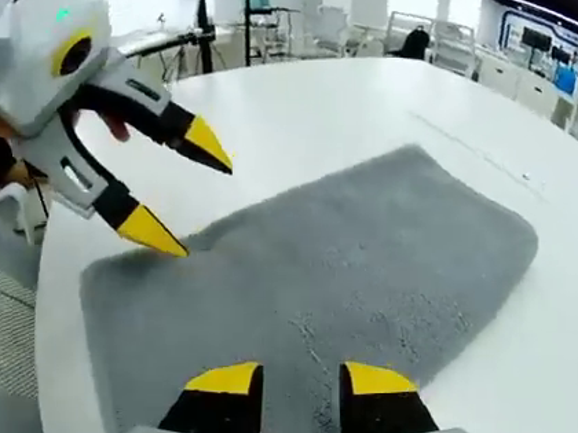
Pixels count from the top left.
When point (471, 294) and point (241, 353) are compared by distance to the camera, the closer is point (241, 353).
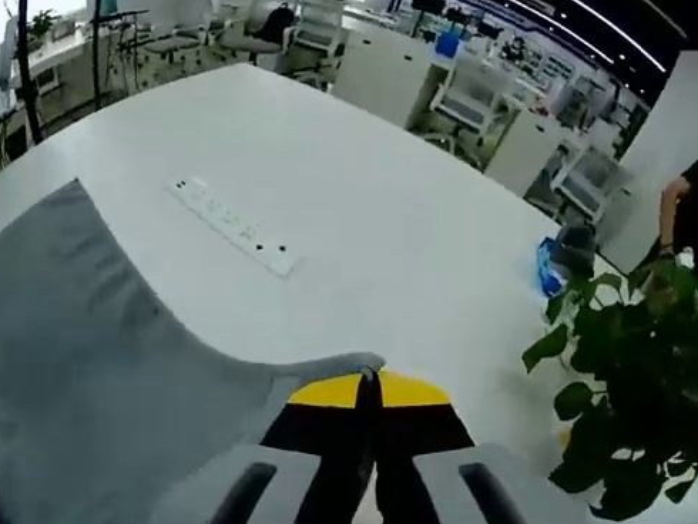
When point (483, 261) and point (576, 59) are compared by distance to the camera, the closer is point (483, 261).
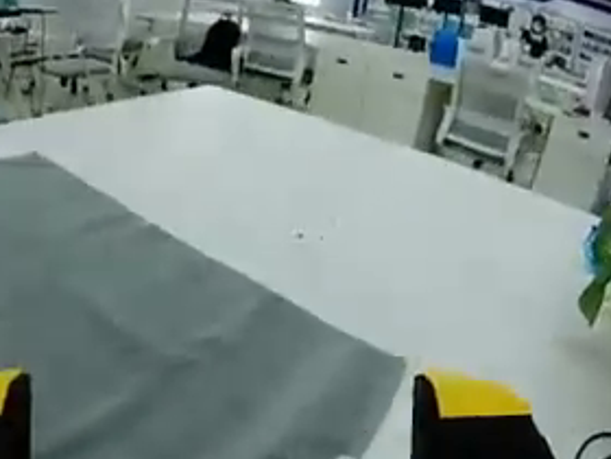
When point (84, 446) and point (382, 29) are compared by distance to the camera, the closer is point (84, 446).
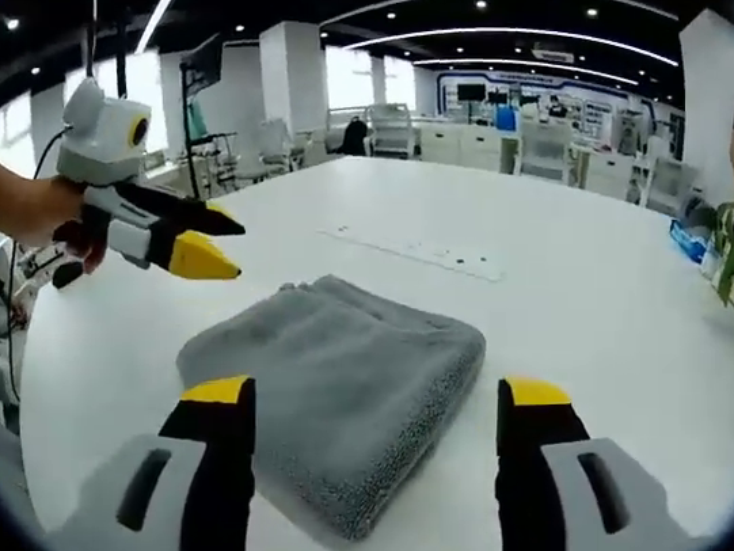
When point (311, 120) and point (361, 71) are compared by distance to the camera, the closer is point (311, 120).
